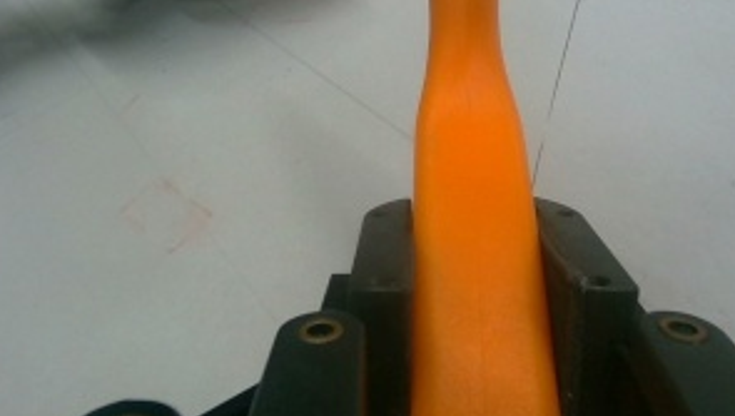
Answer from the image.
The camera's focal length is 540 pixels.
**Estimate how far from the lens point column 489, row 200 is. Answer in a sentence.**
Relative to the camera, point column 489, row 200 sits at a depth of 3.6 inches.

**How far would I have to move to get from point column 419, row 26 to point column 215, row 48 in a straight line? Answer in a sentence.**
The vector from point column 419, row 26 to point column 215, row 48 has a length of 4.7 inches.

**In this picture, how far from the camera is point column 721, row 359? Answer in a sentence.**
From where the picture was taken, point column 721, row 359 is about 2.4 inches away.

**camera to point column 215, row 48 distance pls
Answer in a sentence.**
From the viewpoint of this photo, point column 215, row 48 is 12.7 inches away.

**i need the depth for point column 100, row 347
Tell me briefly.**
The camera depth at point column 100, row 347 is 8.4 inches.

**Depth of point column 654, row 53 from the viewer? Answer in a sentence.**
The image puts point column 654, row 53 at a depth of 9.2 inches.

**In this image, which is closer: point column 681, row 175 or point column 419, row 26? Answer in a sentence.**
Between point column 419, row 26 and point column 681, row 175, the nearer to the camera turns out to be point column 681, row 175.

